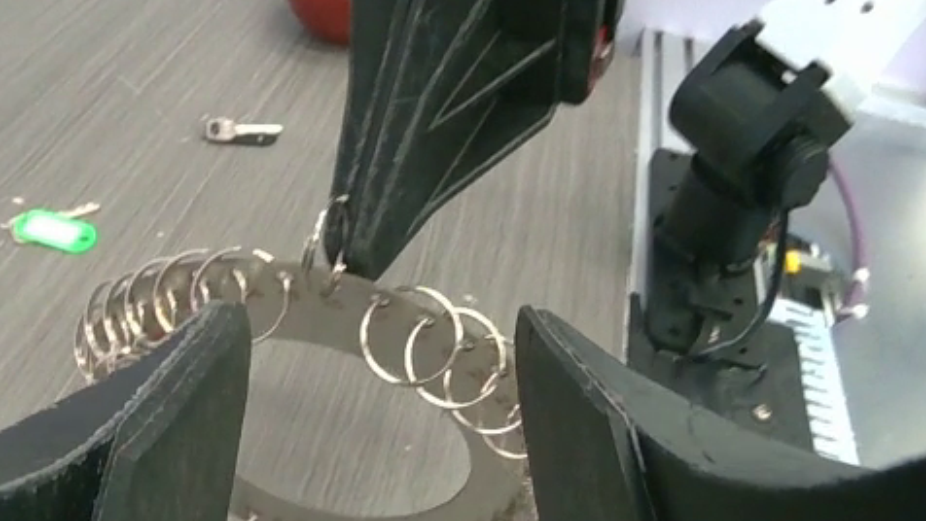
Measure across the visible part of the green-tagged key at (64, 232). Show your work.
Real size ≈ 5.2 cm
Edge pixels: (13, 221), (96, 240)
Apparent size = √((96 - 13)² + (240 - 221)²) = 85 px
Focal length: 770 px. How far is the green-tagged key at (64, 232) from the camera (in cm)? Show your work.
Distance = focal length · real size / apparent size = 770 · 5.2 / 85 = 47.1 cm
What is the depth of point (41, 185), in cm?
48.5
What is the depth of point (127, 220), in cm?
47.3
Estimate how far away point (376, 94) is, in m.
0.171
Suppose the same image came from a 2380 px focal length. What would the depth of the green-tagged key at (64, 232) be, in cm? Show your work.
Distance = focal length · real size / apparent size = 2380 · 5.2 / 85 = 145.6 cm
